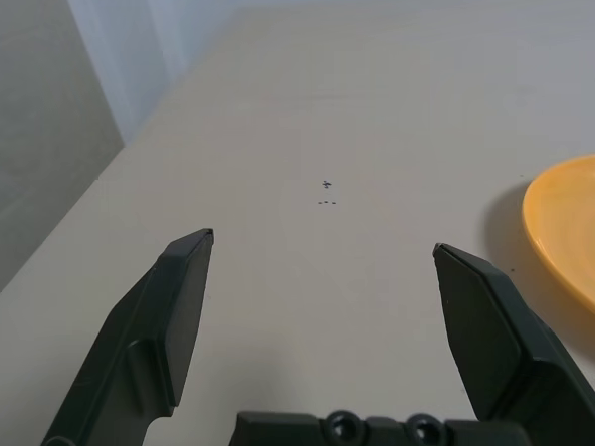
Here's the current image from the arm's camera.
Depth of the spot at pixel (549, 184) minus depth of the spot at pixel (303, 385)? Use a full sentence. Taking the spot at pixel (303, 385) as the reference, the spot at pixel (549, 184) is farther away by 0.060 meters.
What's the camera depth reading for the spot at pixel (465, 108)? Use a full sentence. The estimated depth of the spot at pixel (465, 108) from the camera is 0.381 meters.
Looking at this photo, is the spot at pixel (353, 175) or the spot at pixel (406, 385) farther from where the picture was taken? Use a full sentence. Ranking the spot at pixel (353, 175) and the spot at pixel (406, 385) by depth, the farther comes out as the spot at pixel (353, 175).
